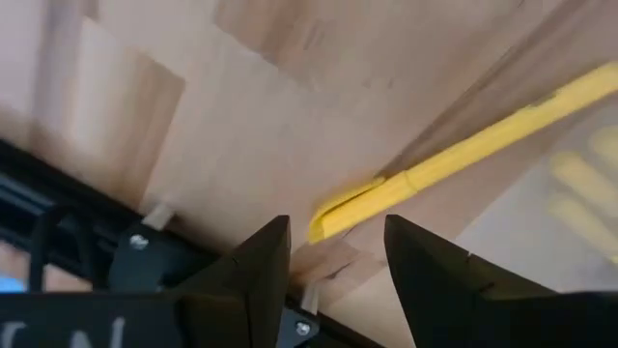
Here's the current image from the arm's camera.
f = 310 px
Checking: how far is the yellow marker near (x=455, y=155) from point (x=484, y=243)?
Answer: 0.061 metres
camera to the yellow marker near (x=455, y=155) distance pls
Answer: 0.127 metres
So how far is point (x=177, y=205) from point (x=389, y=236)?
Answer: 0.129 metres
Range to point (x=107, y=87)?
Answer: 0.143 metres
